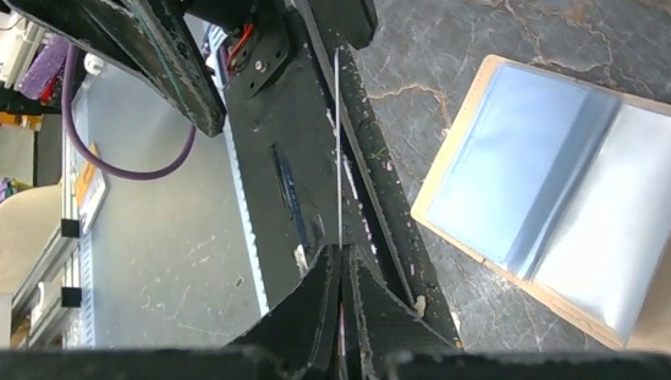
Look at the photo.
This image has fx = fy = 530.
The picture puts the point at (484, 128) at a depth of 28 cm.
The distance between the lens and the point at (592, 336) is 23 cm.
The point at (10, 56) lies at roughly 124 cm from the camera.
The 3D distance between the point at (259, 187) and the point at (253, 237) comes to 4 cm.
